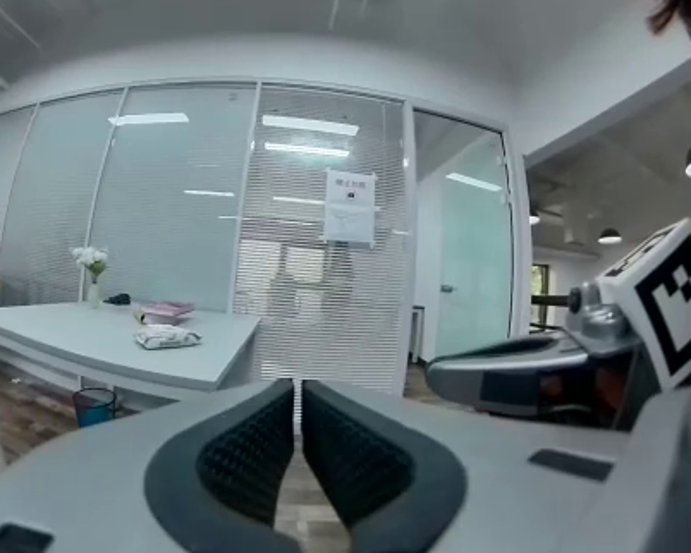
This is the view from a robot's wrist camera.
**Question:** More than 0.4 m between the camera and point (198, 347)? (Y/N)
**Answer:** Y

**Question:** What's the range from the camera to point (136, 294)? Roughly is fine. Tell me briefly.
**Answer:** Approximately 1.3 m.

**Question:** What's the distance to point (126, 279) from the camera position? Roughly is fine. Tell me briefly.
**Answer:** It's roughly 1.3 m from the lens.

